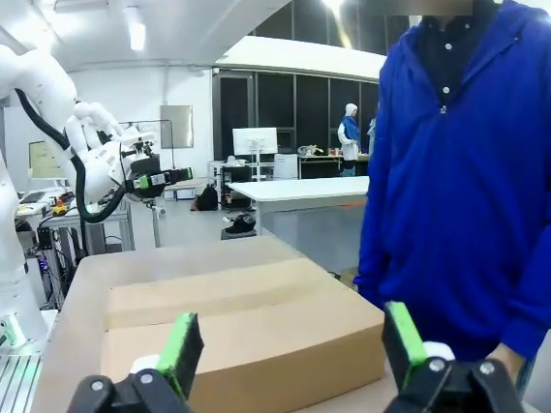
Tell me if the spot at (28, 131) is farther away than the spot at (349, 71). (Y/N)
=> N
Range to the spot at (240, 139)? Use feet.
=> 15.8
Would the spot at (104, 35) be farther from the viewpoint than the spot at (107, 83)? (Y/N)
=> N
Looking at this photo, what's the depth of the spot at (218, 189)? Use feet.
=> 15.1
What depth does the camera see the spot at (353, 386) at? Use feet.
=> 1.3
Can you measure the spot at (353, 386) to the spot at (28, 131)? Use feet.
=> 18.1
